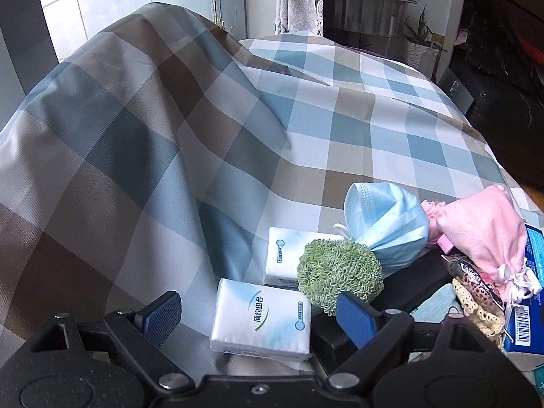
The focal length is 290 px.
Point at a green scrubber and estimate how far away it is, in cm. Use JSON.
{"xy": [338, 271], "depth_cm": 19.0}
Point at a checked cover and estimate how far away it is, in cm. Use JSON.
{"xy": [296, 130], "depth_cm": 39.9}
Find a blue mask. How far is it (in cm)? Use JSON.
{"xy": [388, 223], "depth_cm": 23.4}
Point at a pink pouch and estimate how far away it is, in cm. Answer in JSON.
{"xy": [485, 231], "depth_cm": 18.6}
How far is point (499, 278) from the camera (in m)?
0.17
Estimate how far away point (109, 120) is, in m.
0.19
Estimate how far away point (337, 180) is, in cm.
34.6
